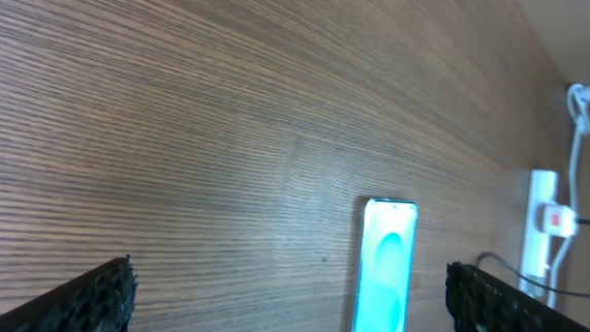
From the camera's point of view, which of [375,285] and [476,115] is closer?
[375,285]

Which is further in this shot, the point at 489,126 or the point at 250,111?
the point at 489,126

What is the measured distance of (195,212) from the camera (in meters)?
0.167

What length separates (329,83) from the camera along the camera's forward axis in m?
0.224

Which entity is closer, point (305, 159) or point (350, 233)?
point (305, 159)

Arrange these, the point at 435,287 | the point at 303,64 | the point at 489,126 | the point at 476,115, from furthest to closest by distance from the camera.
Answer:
the point at 489,126
the point at 476,115
the point at 435,287
the point at 303,64

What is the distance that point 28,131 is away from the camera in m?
0.122

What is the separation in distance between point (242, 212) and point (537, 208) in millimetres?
557

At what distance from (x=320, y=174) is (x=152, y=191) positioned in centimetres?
10.8

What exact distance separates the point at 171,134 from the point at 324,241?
0.409ft

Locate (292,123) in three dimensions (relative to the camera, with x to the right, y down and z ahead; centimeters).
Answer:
(-0.1, -2.6, 20.5)

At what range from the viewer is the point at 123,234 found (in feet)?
0.476

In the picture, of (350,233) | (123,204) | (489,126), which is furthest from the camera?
(489,126)

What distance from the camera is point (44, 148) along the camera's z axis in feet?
0.412

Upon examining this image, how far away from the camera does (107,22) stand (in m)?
0.137

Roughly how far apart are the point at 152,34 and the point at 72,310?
120mm

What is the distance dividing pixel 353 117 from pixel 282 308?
137 millimetres

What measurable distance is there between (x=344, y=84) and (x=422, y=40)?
0.387 ft

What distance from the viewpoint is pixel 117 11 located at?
0.456ft

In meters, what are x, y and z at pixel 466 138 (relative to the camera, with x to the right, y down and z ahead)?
(0.193, -0.032, 0.374)

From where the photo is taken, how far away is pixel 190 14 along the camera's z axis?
6.29 inches

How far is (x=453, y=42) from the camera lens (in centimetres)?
34.0

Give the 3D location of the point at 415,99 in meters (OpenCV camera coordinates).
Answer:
(0.108, -0.059, 0.298)
